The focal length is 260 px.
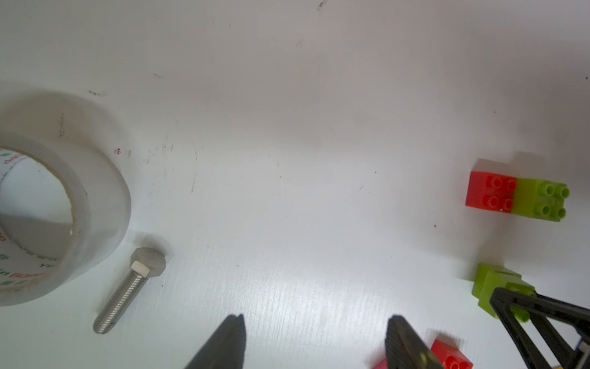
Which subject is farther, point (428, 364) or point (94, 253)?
point (94, 253)

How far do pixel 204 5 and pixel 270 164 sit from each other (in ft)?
0.411

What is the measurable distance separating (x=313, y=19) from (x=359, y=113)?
81mm

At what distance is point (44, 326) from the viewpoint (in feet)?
0.692

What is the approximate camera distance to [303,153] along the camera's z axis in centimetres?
21.9

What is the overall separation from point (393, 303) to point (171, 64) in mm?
270

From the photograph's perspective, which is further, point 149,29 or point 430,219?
point 430,219

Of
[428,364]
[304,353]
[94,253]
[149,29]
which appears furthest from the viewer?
[304,353]

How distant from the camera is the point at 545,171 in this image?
0.794ft

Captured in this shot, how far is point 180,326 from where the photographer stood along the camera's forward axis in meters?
0.220

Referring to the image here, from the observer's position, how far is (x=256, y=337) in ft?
0.743

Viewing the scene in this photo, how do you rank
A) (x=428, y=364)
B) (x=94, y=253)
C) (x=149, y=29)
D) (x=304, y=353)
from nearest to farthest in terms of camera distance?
(x=428, y=364) < (x=94, y=253) < (x=149, y=29) < (x=304, y=353)

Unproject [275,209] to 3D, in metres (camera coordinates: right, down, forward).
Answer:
(-0.016, 0.020, 0.220)

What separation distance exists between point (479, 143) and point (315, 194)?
0.545ft

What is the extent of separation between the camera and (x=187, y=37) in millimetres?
205

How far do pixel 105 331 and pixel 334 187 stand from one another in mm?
204

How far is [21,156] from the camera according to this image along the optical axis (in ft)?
0.654

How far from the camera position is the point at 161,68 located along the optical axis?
8.06 inches

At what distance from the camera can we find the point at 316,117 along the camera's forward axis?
0.218 m

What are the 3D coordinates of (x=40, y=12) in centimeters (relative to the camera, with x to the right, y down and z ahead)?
(-17.8, -11.3, 19.6)

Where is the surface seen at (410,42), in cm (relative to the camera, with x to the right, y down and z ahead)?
(10.4, -11.8, 22.0)

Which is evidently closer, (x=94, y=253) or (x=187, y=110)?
(x=94, y=253)

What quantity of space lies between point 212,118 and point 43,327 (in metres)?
0.195
